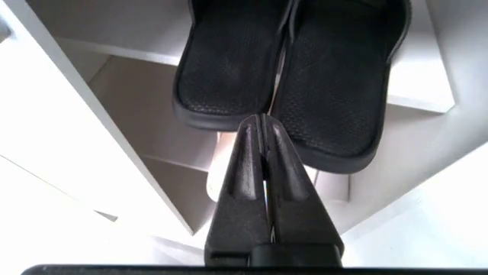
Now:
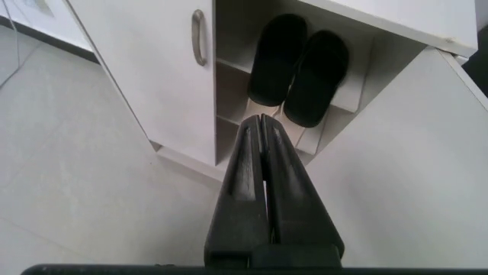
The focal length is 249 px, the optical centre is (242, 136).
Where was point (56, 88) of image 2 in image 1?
out of view
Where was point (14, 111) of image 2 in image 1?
out of view
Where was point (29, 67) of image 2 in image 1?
out of view
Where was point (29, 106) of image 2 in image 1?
out of view
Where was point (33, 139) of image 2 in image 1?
out of view
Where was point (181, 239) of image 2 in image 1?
out of view
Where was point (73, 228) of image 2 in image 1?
out of view
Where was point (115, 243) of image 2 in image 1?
out of view
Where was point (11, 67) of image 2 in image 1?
out of view
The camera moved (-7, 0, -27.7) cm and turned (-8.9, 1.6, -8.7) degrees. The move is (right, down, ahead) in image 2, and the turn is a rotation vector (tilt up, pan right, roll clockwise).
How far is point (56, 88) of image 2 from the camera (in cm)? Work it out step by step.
In image 1: out of view, so can't triangulate
Estimated depth: about 119.1 cm
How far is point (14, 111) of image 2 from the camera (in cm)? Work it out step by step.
In image 1: out of view, so can't triangulate
Estimated depth: about 114.8 cm
